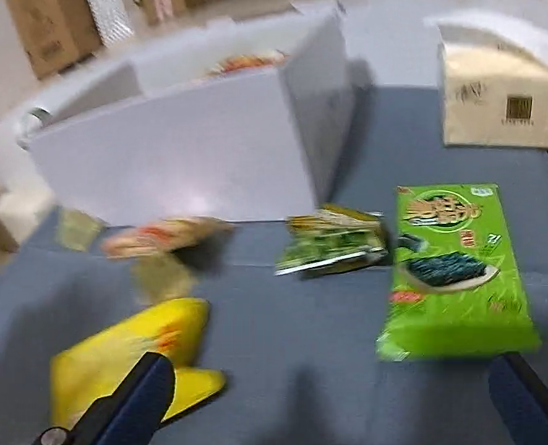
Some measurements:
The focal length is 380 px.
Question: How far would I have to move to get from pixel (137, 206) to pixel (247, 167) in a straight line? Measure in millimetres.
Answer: 124

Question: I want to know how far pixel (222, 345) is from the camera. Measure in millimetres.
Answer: 216

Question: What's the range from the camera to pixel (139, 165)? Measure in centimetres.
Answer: 29.0

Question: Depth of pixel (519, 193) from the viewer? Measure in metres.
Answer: 0.243

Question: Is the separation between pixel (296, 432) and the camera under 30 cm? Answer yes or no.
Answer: yes

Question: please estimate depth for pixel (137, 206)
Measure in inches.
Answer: 12.8

